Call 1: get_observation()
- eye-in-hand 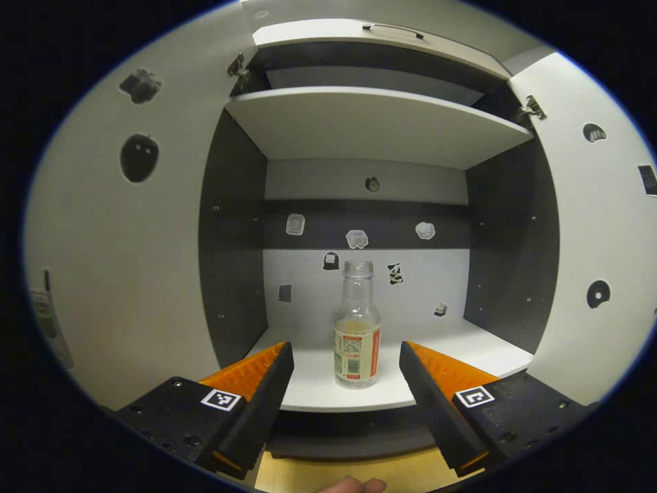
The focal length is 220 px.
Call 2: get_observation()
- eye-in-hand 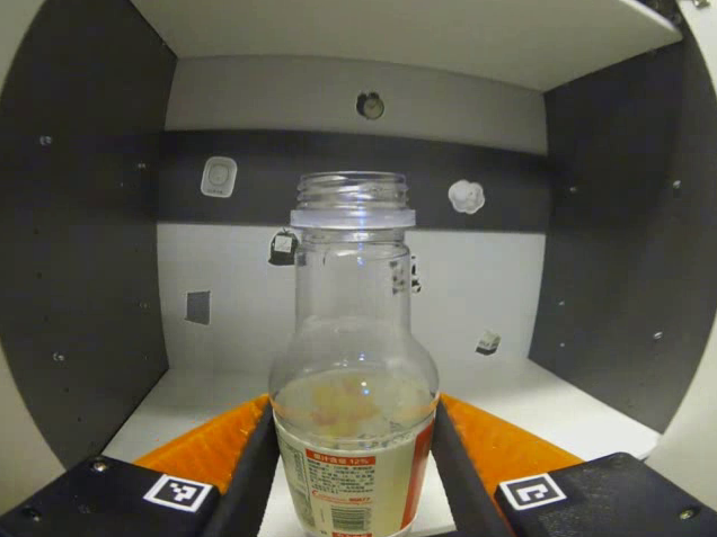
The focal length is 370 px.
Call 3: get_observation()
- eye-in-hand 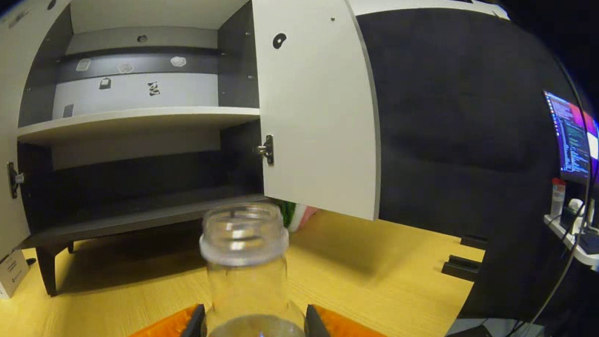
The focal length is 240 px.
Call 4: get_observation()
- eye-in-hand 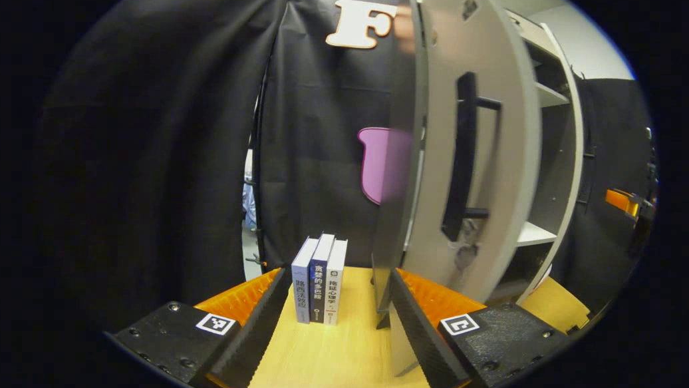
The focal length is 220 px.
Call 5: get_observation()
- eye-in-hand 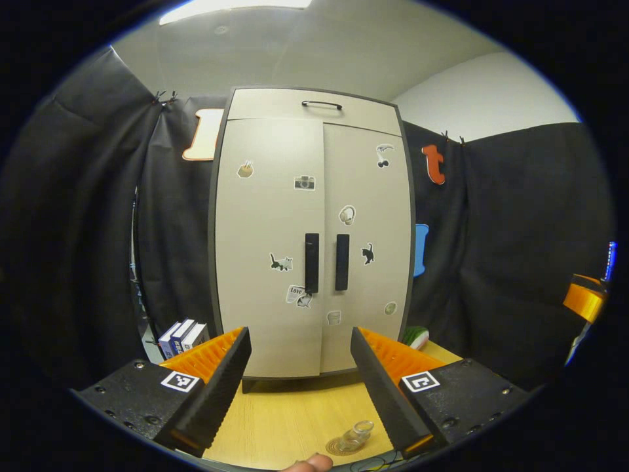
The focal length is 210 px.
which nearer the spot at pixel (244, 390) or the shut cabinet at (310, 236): the shut cabinet at (310, 236)
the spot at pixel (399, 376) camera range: 3.0 inches
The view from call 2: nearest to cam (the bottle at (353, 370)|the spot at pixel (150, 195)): the bottle at (353, 370)
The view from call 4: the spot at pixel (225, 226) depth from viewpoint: 23.0 inches
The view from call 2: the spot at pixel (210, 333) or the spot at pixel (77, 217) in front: the spot at pixel (77, 217)
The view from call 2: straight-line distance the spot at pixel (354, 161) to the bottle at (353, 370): 12.7 inches
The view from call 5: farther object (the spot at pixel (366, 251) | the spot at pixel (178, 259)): the spot at pixel (178, 259)
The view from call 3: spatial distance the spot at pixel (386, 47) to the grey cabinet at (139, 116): 23.8 inches
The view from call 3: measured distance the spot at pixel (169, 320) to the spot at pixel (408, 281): 14.0 inches
